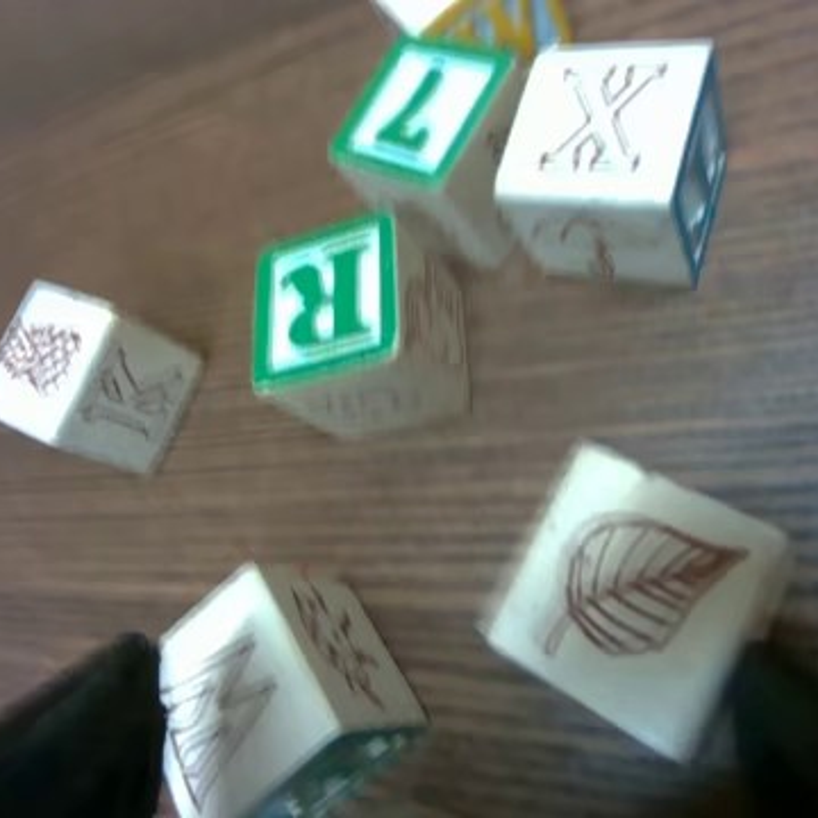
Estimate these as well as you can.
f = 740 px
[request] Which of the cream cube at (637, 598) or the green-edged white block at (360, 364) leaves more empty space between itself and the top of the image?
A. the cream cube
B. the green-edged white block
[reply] A. the cream cube
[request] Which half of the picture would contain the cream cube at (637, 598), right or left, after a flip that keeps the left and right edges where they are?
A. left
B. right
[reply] B. right
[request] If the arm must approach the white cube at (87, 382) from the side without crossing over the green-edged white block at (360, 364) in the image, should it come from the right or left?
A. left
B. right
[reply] A. left
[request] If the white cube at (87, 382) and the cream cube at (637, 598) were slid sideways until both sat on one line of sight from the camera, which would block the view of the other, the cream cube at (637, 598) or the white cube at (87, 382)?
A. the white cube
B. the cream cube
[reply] B. the cream cube
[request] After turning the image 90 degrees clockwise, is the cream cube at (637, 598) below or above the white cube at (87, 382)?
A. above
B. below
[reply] B. below
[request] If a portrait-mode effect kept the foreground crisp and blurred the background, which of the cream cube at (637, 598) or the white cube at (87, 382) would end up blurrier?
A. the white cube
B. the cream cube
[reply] A. the white cube
